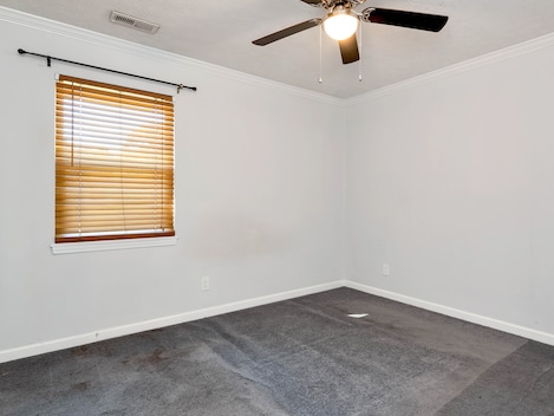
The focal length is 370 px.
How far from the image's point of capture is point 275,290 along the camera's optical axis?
4194 mm

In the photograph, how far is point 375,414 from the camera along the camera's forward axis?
2007mm

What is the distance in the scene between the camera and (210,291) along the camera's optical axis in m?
3.73

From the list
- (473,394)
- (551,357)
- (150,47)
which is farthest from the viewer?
(150,47)

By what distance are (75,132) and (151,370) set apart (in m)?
1.89

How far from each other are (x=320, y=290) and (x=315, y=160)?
1.61 meters

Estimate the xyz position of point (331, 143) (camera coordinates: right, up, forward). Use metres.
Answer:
(0.70, 0.83, 4.64)

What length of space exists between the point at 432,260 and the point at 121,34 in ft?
11.5

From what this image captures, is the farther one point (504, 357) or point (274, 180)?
point (274, 180)

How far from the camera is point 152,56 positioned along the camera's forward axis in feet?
10.9

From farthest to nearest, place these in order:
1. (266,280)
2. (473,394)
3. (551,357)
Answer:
1. (266,280)
2. (551,357)
3. (473,394)

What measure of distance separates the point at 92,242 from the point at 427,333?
288cm

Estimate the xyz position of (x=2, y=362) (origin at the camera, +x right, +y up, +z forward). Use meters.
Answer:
(-1.89, -1.07, 2.79)

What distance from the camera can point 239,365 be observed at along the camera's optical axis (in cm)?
265

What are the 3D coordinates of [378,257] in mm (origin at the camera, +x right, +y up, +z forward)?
(1219, -582, 4309)

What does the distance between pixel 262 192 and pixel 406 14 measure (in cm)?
247

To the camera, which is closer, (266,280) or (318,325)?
(318,325)

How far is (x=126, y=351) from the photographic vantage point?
294 centimetres

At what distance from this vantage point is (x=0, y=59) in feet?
9.08

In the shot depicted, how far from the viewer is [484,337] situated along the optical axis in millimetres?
2971

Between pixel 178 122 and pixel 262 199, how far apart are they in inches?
46.4

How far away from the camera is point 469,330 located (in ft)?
10.3
